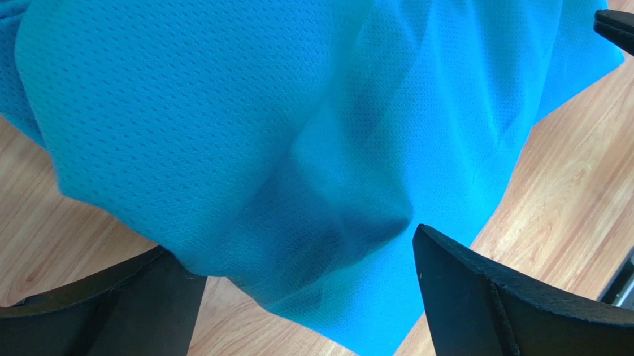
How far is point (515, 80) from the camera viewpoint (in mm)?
172

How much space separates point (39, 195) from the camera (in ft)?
0.393

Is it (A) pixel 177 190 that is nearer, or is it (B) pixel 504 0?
(A) pixel 177 190

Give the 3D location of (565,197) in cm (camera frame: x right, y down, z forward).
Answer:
(19.5, 1.6, 28.7)

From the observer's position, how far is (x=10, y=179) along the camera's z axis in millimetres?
115

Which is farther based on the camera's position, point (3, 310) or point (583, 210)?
point (583, 210)

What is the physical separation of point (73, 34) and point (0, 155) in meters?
0.068

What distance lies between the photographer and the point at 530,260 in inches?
11.39

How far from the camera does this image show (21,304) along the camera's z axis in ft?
0.217

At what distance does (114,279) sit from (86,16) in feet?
0.189

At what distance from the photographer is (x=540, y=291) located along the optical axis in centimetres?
8.2

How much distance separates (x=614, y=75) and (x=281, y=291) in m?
0.292

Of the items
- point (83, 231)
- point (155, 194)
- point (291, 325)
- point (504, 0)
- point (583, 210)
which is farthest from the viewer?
point (583, 210)

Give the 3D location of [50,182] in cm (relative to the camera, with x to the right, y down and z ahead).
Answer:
(-8.9, 0.2, 12.0)

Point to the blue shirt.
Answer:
(270, 133)

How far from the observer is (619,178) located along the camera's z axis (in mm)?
323

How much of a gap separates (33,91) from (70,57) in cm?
1.0

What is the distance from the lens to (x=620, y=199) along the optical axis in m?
0.335
